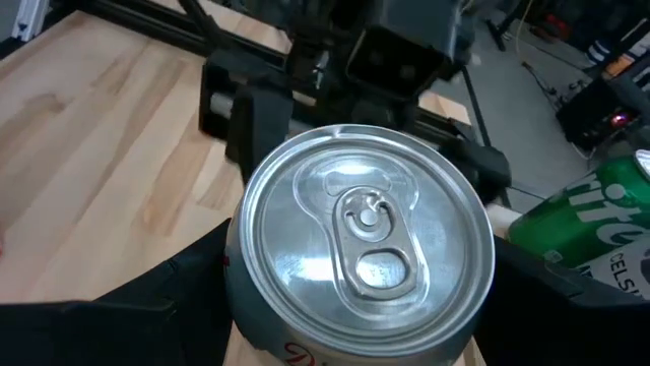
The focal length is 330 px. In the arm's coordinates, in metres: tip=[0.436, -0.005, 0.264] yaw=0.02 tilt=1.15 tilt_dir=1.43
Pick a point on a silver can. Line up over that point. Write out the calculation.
Silver can: at (360, 249)
Going straight down, the gripper lands at: (354, 235)
Error right in the picture ~ -0.014 m
Error up in the picture ~ -0.026 m
Picture right, in the arm's axes = (cos(yaw), sin(yaw)) = (cos(0.02), sin(0.02)) = (1.000, 0.020)
Picture up, in the arm's axes = (-sin(yaw), cos(yaw)) = (-0.020, 1.000)
Move = error right * picture right + error up * picture up = -0.014 * (1.000, 0.020) + (-0.026) * (-0.020, 1.000) = (-0.013, -0.026) m
Goal = tip + move = (0.436, -0.005) + (-0.013, -0.026) = (0.423, -0.031) m
Distance to move = sqrt((-0.013)**2 + (-0.026)**2) = 0.029 m
Lined up before moving (within 0.02 m)? 0.029 >= 0.02, so no
